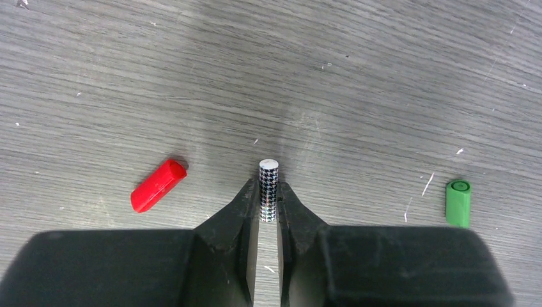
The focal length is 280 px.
Were the wrist camera rolled upside down about its lens axis, would the red cap at (170, 173) show up to the left or right of the green cap at (457, 188)?
Answer:
Right
In the camera's view, which way would the red cap at (170, 173) need to slide to line up with the green cap at (457, 188): left or right?
Answer:
Right
